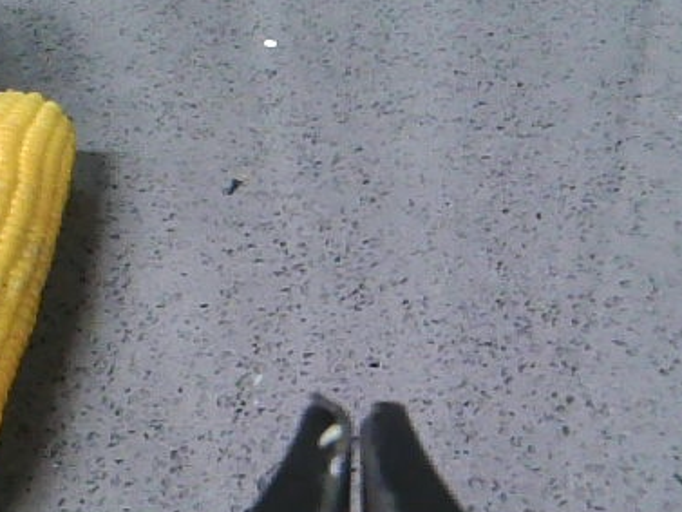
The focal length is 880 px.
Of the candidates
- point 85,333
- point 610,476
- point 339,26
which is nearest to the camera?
point 610,476

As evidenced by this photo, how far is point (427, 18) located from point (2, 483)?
0.27 m

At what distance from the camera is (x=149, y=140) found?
1.162ft

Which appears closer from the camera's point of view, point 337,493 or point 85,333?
point 337,493

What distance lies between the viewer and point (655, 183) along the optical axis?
32.3cm

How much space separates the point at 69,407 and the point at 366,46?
0.21 metres

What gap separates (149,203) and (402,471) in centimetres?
25.0

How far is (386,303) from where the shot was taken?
28.9cm

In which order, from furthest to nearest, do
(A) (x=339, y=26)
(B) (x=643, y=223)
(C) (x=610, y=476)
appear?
(A) (x=339, y=26), (B) (x=643, y=223), (C) (x=610, y=476)

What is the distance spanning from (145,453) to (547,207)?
161 millimetres

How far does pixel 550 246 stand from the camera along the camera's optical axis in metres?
0.30

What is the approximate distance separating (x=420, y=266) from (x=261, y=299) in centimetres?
5.5

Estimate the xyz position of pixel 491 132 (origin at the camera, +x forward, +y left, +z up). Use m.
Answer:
(0.348, -0.060, 0.049)

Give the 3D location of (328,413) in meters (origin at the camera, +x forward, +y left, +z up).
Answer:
(0.107, 0.002, -0.019)

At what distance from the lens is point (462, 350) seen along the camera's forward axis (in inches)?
10.79

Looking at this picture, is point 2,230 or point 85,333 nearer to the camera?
point 2,230

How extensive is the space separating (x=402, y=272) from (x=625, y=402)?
0.08m

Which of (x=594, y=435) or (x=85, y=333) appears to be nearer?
(x=594, y=435)

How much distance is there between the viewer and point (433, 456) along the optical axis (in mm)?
249

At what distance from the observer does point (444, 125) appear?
353 mm

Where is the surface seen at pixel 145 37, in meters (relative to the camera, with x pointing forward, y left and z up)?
(0.408, 0.090, 0.101)

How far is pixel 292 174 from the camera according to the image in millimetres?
335

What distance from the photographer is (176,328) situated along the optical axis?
285 mm
